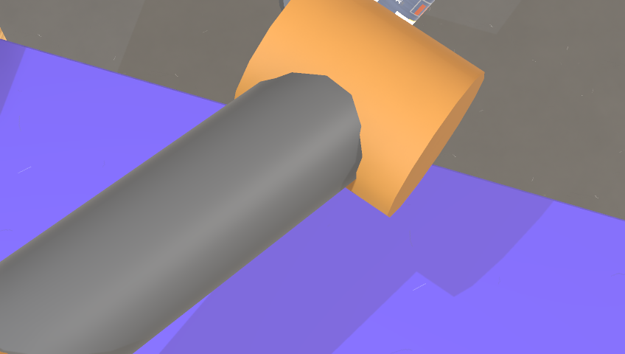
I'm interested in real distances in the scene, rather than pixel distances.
Operator: Checking: how far is point column 370, row 219 from point column 236, row 343? Answer in a sentence.
Robot: The distance from point column 370, row 219 to point column 236, row 343 is 0.17 m.
Operator: distance camera point column 370, row 219
Answer in a sentence.
Robot: The z-distance from the camera to point column 370, row 219 is 1.33 m.
Operator: Looking at this photo, would you say point column 263, row 345 is nearer to the camera than point column 257, row 125? Answer yes or no.
Robot: No
Operator: Along the viewing direction, how far away is point column 444, row 320? Answer in a sentence.
Robot: Looking through the camera, point column 444, row 320 is about 1.30 m away.
